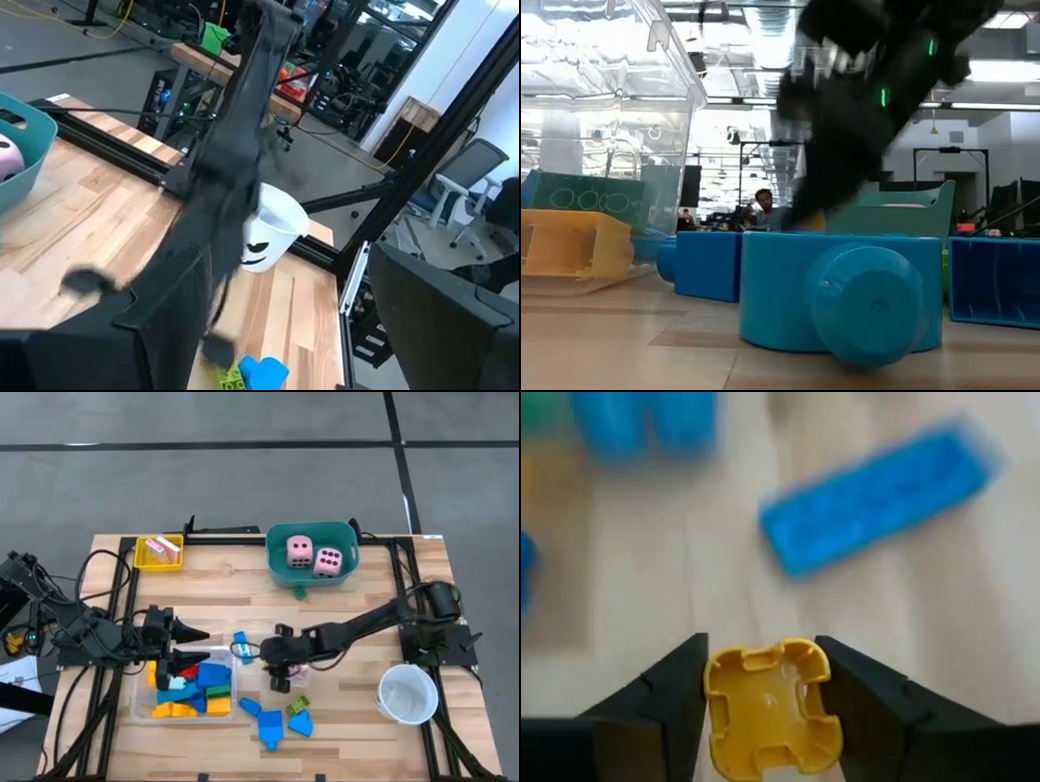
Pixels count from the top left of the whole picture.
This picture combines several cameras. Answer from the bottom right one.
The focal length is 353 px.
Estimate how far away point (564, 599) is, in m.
0.154
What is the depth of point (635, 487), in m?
0.168
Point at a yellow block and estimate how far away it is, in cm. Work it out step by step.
Location: (768, 710)
Opposite edges: (711, 718), (822, 703)
Size in pixels = √((822 − 711)² + (718 − 703)²) = 112 px
True size ≈ 2.7 cm
Distance from the camera = focal length × true size ÷ size in pixels = 353 × 2.7 ÷ 112 = 8.5 cm
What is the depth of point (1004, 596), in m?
0.142
